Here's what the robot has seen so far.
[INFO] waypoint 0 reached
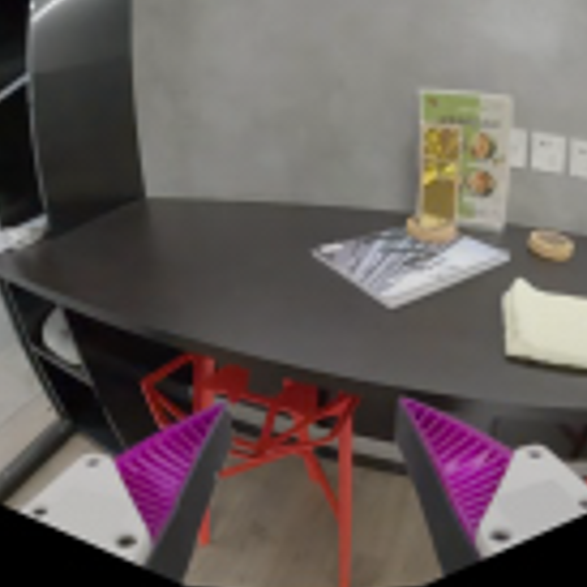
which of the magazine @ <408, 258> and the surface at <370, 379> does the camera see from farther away The magazine @ <408, 258>.
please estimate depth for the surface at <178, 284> 617 mm.
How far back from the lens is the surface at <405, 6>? 651 mm.
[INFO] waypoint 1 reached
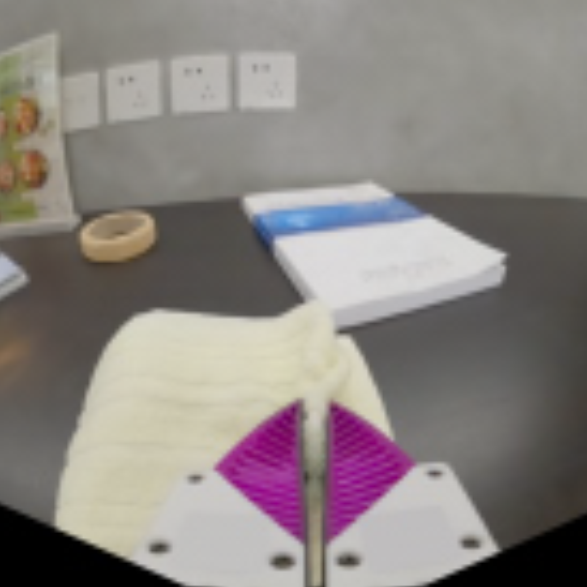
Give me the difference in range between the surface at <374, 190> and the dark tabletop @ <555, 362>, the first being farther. 299 mm.
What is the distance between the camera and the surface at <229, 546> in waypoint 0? 1061 mm.
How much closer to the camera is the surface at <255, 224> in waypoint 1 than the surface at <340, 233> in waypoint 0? 305 mm.
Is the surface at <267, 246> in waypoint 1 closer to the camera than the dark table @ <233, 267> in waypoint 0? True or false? True.
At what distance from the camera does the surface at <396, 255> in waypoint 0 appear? 649 mm.
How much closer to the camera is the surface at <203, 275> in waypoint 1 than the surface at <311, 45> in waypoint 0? 403 mm.
